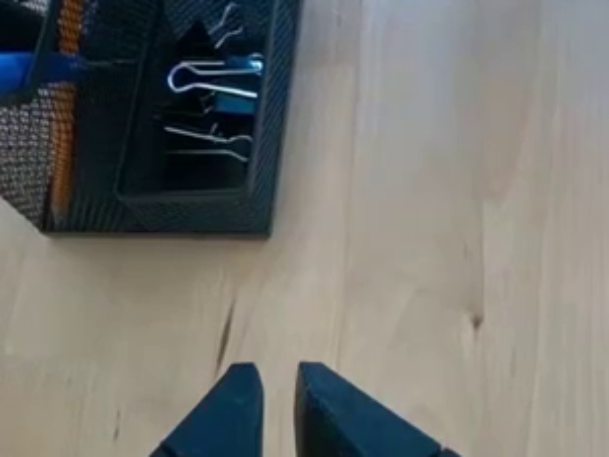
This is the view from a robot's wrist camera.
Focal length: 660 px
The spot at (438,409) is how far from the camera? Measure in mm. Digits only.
222
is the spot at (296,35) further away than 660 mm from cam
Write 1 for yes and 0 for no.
0
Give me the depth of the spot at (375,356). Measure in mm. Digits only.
234
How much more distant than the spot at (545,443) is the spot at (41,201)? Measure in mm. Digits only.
54
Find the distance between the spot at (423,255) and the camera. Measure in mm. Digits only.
249
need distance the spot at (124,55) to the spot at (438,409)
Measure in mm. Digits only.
181
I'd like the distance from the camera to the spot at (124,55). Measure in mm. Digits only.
265
